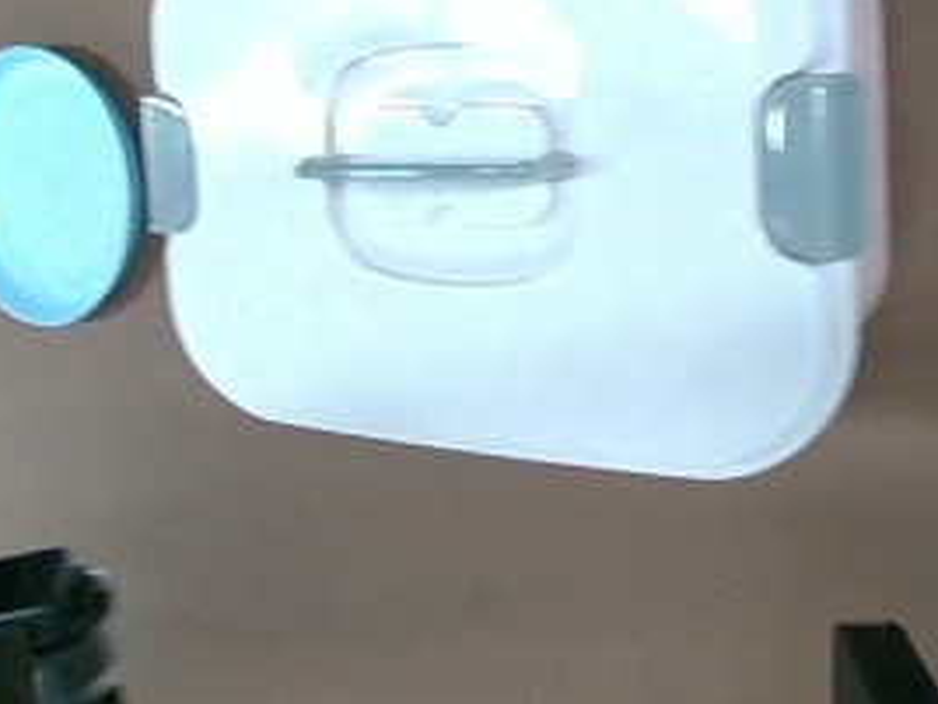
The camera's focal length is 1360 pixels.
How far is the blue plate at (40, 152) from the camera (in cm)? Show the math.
Actual size ≈ 18.1 cm
Opposite edges: (42, 50), (42, 323)
Apparent size = 323 − 50 = 273 px
Depth = focal length × actual size ÷ apparent size = 1360 × 18.1 ÷ 273 = 90.2 cm
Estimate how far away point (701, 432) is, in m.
0.502
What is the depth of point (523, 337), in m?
0.540
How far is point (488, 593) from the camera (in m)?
0.748
